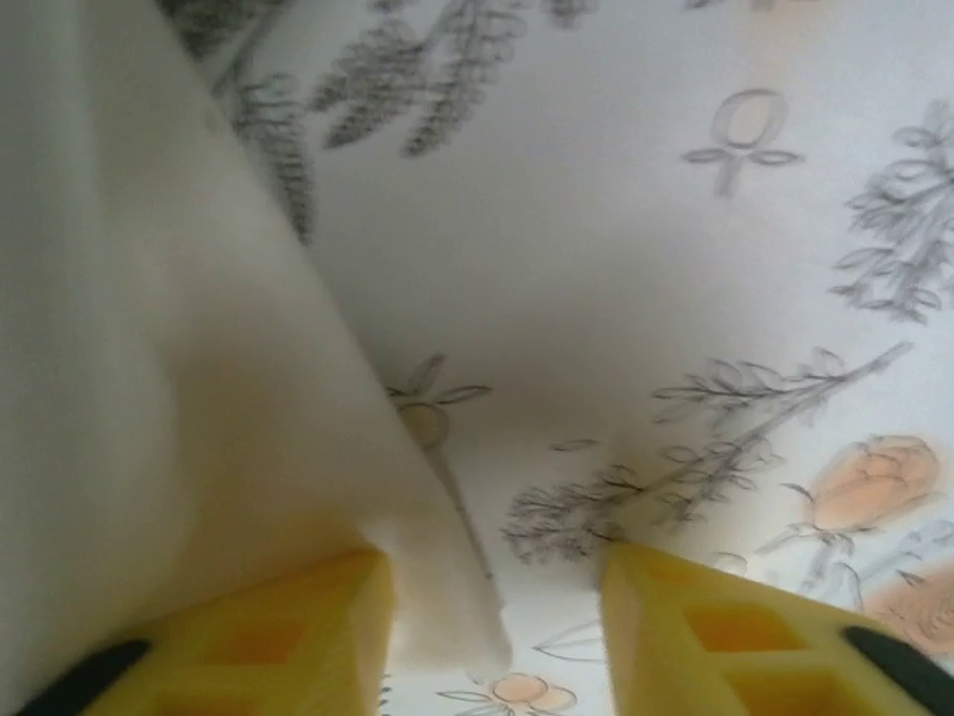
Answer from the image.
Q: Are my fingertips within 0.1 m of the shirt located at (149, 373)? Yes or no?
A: yes
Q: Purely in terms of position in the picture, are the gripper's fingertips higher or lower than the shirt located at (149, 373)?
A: lower
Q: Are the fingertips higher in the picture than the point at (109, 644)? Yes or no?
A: yes
